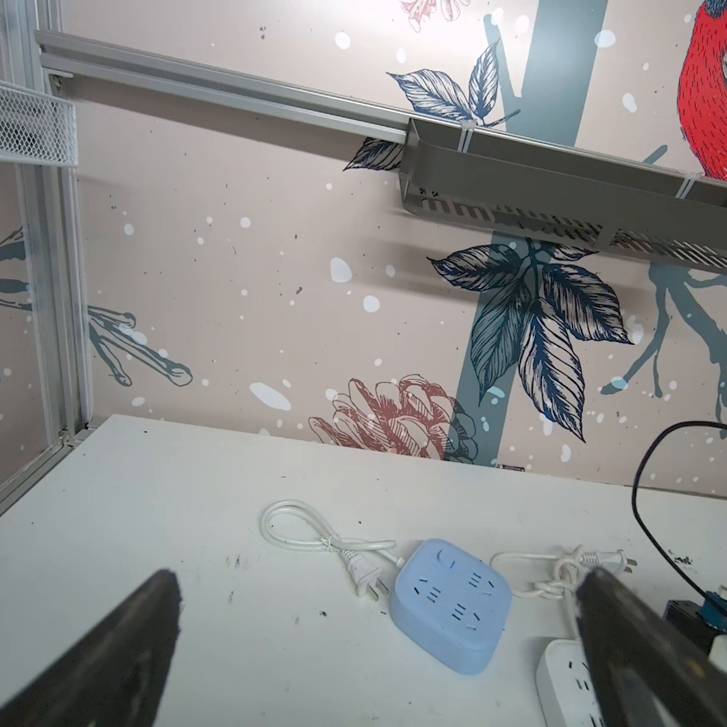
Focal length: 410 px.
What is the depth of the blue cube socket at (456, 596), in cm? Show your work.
Actual size ≈ 9.5 cm
Opposite edges: (424, 648), (479, 561)
Size in the image = √((479 − 424)² + (648 − 561)²) = 103 px
Distance from the camera = focal length × actual size / size in the image = 410 × 9.5 / 103 = 37.8 cm
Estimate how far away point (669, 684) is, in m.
0.066
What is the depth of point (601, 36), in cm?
49.0
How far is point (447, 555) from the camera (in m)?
0.415
